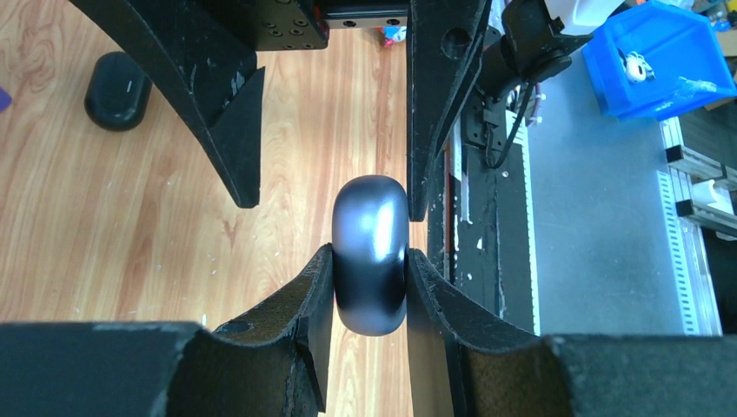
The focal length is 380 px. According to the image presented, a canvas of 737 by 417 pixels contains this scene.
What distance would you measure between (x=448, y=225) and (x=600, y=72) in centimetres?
43.9

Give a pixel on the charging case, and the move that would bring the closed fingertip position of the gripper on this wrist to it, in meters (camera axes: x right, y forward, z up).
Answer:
[117,91], offset (-0.196, 0.136, 0.110)

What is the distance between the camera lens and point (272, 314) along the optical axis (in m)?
0.081

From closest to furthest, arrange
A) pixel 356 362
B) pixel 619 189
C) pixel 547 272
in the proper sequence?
pixel 356 362 → pixel 547 272 → pixel 619 189

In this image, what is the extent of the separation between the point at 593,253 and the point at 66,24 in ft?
2.129

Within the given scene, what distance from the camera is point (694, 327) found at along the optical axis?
2.035 ft

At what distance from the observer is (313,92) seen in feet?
1.287

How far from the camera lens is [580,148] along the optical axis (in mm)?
588

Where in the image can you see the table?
(130,243)

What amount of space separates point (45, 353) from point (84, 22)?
38.7 cm

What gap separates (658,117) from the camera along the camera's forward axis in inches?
28.23

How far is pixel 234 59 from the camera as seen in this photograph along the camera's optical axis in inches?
6.53

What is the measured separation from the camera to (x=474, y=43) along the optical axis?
0.114 m

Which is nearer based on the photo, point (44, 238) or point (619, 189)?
point (44, 238)

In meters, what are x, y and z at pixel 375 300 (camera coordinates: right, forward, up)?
(0.000, 0.131, -0.031)

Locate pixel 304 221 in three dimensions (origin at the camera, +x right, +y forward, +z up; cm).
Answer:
(-6.7, 35.5, -0.8)

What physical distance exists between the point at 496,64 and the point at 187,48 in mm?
407

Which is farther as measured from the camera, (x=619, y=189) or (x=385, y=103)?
(x=619, y=189)

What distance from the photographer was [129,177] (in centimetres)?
29.6
